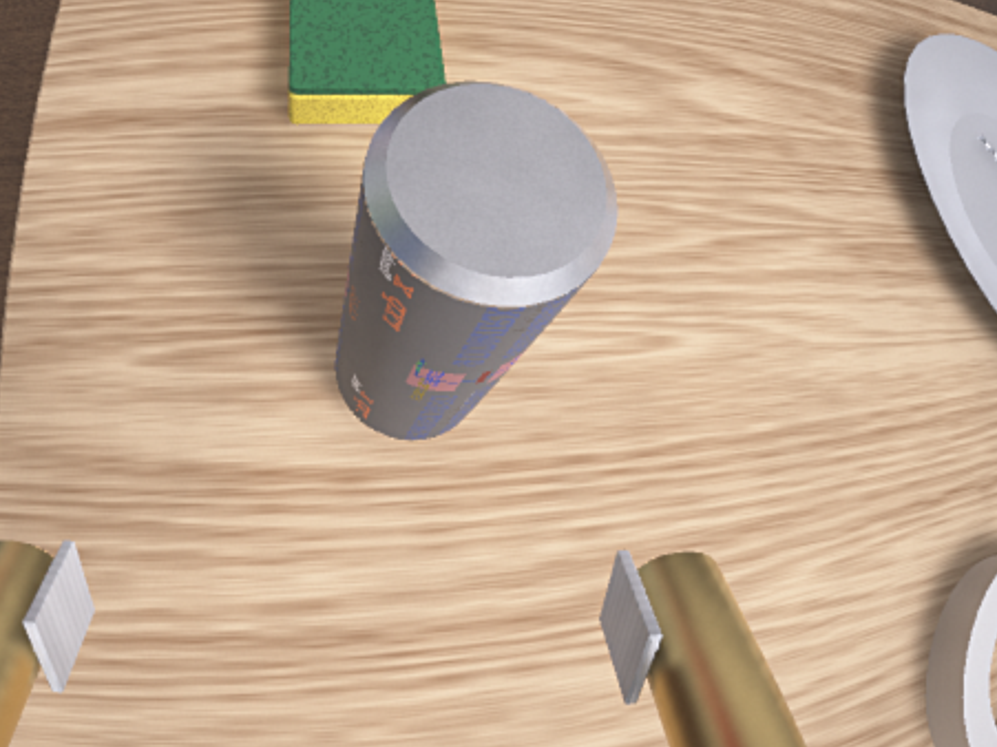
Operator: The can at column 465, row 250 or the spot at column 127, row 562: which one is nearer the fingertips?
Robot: The can at column 465, row 250
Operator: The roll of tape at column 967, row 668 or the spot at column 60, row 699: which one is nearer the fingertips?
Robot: The spot at column 60, row 699
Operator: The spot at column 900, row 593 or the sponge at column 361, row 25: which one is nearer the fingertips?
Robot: The sponge at column 361, row 25
